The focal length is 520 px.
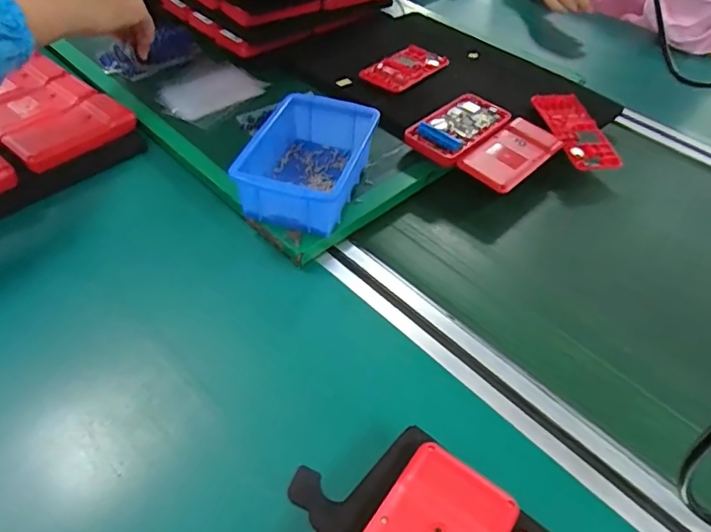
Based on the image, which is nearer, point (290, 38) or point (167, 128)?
point (167, 128)

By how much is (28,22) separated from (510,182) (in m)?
0.468

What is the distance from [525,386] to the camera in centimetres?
39.3

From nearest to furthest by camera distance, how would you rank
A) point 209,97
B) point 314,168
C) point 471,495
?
point 471,495 < point 314,168 < point 209,97

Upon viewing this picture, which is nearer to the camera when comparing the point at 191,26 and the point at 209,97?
the point at 209,97

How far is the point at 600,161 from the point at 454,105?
0.559 ft

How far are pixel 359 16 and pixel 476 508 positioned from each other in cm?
68.2

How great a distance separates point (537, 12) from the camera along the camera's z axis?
945mm

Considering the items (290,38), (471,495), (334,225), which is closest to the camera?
(471,495)

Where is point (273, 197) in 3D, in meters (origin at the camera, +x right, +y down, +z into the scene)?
(-0.070, -0.058, 0.440)

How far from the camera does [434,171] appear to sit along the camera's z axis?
536mm

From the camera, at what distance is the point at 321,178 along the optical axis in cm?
51.0

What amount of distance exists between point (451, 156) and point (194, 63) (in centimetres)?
35.7

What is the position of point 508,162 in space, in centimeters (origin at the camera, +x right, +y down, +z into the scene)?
(15.7, -10.6, 52.8)

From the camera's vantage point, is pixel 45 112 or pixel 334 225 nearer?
pixel 334 225

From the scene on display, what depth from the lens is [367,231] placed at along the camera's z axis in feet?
1.638

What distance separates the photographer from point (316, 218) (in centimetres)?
45.0

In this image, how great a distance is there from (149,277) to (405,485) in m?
0.328

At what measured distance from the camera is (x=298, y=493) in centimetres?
33.3

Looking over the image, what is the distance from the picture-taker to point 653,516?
336mm

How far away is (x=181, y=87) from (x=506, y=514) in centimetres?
56.4

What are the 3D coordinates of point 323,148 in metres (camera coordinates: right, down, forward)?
(-0.034, -0.124, 0.546)

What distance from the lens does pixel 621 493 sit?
13.57 inches
